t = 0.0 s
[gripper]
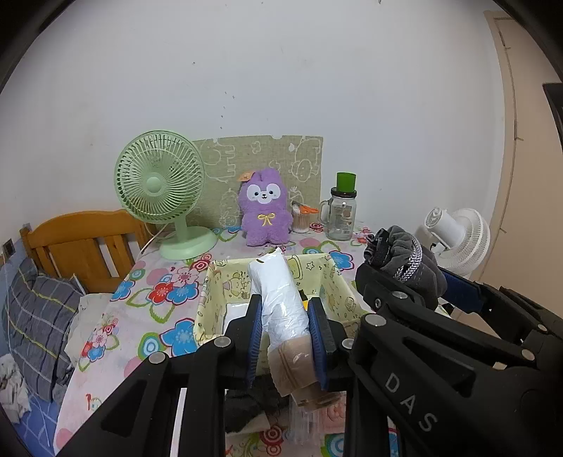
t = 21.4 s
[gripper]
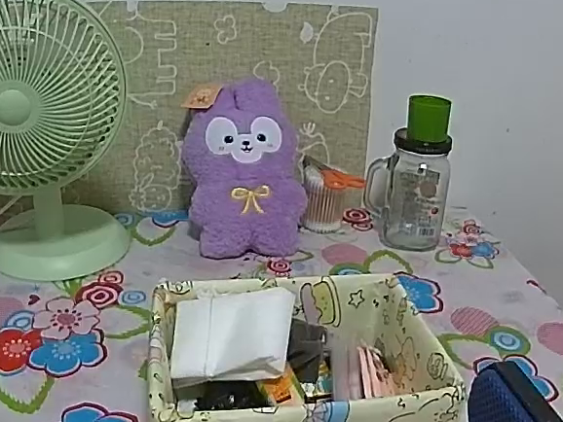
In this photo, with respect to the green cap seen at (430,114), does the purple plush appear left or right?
Left
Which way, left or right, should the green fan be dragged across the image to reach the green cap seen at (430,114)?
Right
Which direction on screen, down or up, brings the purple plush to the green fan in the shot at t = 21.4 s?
Up
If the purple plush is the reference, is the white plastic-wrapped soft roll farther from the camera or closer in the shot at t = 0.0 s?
Closer
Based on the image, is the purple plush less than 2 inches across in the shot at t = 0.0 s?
No
